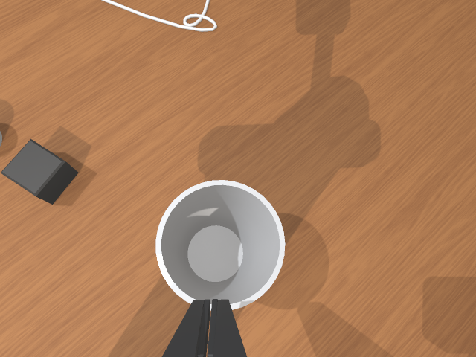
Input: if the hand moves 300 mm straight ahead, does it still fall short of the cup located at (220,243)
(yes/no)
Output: no
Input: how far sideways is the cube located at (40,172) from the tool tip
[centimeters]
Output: Roughly 13.0 cm left.
